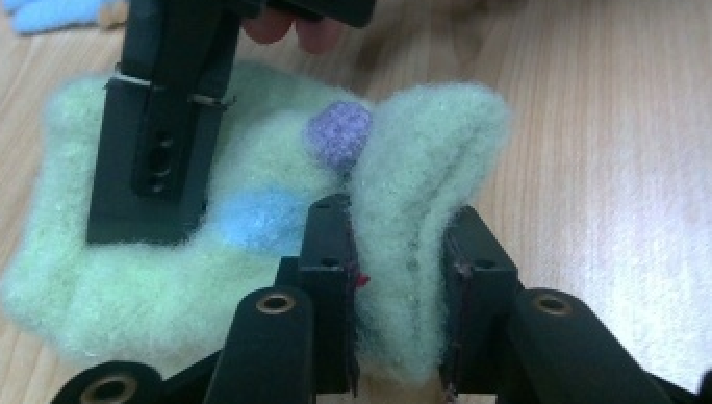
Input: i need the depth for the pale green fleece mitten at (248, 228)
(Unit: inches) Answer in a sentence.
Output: In this image, the depth of the pale green fleece mitten at (248, 228) is roughly 3.6 in.
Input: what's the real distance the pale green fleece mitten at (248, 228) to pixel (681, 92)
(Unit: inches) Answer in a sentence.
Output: The direct distance between the pale green fleece mitten at (248, 228) and pixel (681, 92) works out to 5.2 in.
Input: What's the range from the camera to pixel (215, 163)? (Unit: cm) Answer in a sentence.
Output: The distance between the lens and pixel (215, 163) is 11.9 cm.
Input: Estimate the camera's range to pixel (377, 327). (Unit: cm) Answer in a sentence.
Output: In this image, the depth of pixel (377, 327) is roughly 8.4 cm.
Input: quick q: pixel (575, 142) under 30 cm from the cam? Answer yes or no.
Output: Yes.
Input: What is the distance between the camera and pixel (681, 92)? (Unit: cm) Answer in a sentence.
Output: Pixel (681, 92) is at a depth of 13.6 cm.
